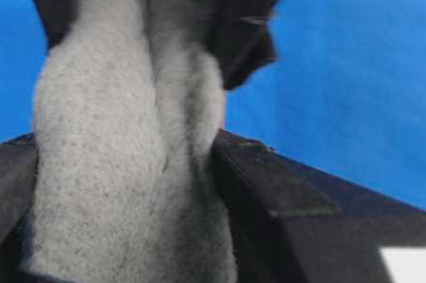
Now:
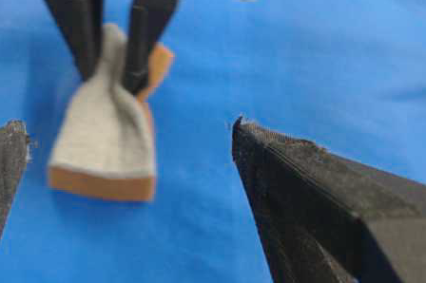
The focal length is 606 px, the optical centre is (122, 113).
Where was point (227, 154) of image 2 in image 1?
hidden
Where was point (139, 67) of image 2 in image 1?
moved
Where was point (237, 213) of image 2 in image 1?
hidden
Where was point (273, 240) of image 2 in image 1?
on the gripper
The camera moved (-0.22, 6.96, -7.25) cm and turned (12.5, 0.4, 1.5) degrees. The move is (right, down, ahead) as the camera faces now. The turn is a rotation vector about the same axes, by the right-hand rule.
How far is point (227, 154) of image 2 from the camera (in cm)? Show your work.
Same point in image 1: hidden, so can't triangulate
Estimated depth ≈ 36.6 cm
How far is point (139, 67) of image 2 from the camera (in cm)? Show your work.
Same point in image 1: it moved, so can't triangulate
Estimated depth ≈ 30.7 cm
